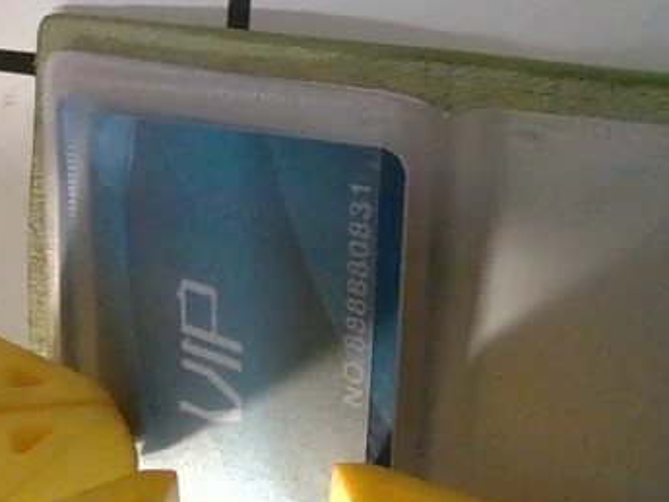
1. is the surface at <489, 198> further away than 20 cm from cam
no
